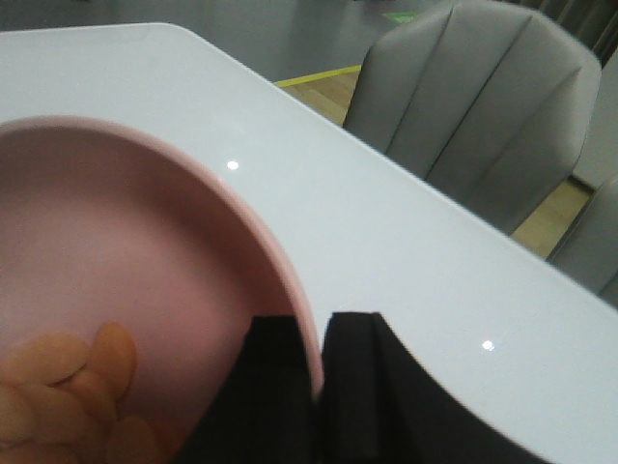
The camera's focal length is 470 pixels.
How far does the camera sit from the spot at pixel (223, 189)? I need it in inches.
Its depth is about 4.5 in.
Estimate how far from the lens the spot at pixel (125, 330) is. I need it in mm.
Somewhere near 164 mm.
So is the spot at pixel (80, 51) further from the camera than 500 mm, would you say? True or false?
True
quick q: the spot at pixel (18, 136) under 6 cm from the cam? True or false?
False
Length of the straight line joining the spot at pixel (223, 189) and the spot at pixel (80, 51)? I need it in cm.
Roughly 62.0 cm.
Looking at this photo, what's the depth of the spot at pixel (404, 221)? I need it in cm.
I'd estimate 55.2 cm.
